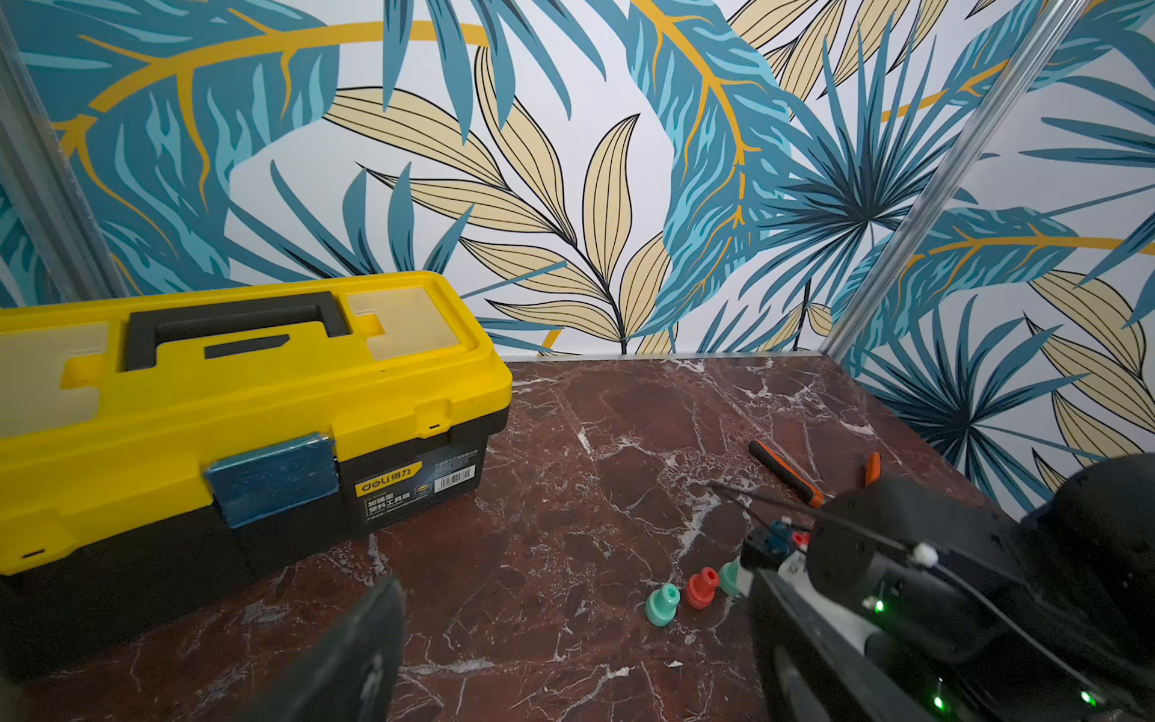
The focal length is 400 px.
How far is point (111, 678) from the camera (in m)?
0.28
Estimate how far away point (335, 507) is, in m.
0.33
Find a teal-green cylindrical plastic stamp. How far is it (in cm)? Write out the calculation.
Pixel: (663, 600)
Edge pixels: (653, 623), (672, 584)
Span in pixels = √((672 - 653)² + (623 - 584)²) = 43 px
Actual span ≈ 3.8 cm
Distance from the camera = focal length × actual span / span in pixels = 400 × 3.8 / 43 = 35.3 cm
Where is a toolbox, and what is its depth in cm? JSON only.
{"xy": [222, 429], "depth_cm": 24.2}
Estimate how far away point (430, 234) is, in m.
0.52
